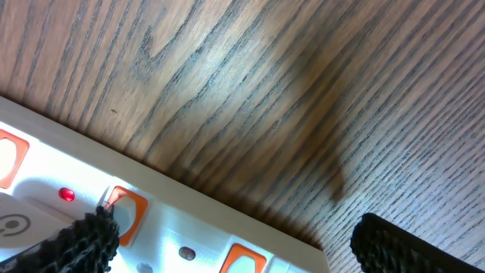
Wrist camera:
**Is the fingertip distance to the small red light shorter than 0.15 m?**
yes

